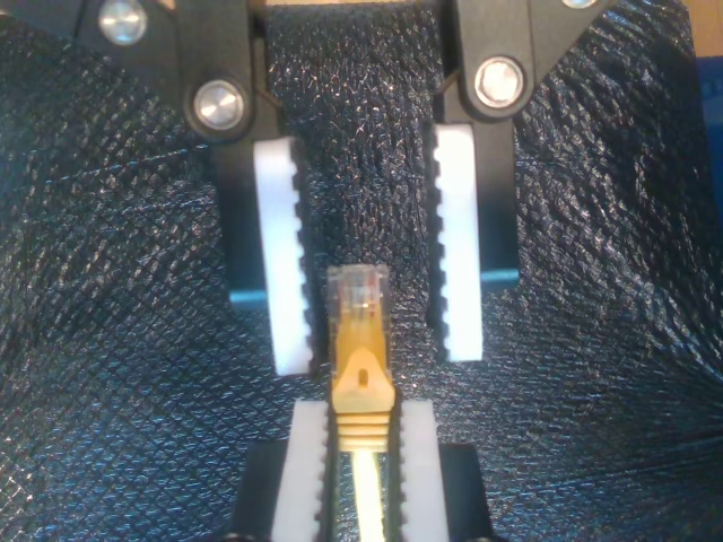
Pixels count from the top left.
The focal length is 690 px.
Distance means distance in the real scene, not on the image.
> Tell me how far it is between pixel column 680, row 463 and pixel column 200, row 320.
~320mm
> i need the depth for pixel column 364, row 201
~459mm
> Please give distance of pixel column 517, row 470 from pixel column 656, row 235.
~184mm
